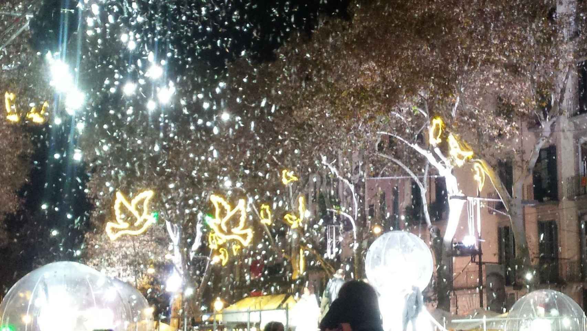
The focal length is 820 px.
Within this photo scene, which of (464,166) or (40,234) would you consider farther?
(40,234)

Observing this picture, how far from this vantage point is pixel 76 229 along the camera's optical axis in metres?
35.6

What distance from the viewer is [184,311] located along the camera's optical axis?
2684cm

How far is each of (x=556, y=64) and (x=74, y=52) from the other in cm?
1187

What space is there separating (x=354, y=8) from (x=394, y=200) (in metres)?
20.0

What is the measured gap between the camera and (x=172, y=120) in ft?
76.6

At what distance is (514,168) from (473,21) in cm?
1160

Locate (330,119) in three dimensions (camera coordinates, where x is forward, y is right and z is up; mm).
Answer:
(20453, 917, 1141)

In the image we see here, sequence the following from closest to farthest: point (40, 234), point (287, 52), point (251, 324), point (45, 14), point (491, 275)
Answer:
point (45, 14)
point (251, 324)
point (287, 52)
point (491, 275)
point (40, 234)

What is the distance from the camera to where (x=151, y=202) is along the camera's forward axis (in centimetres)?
2405

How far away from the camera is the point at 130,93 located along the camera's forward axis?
903 inches

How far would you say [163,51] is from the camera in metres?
23.3

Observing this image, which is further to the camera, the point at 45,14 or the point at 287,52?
the point at 287,52

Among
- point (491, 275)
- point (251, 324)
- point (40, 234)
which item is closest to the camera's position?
point (251, 324)

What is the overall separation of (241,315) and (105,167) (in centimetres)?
722

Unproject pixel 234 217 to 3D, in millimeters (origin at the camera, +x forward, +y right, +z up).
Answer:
(22500, -1634, -1417)

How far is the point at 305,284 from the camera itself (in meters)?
30.8

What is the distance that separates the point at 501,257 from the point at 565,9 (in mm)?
9705

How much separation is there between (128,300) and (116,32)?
342 inches

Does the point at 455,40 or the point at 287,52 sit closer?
the point at 455,40

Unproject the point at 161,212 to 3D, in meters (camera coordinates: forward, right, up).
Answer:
(25.53, -4.12, -1.48)

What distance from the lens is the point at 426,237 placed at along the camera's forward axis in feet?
114

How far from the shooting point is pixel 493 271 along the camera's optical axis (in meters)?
29.2
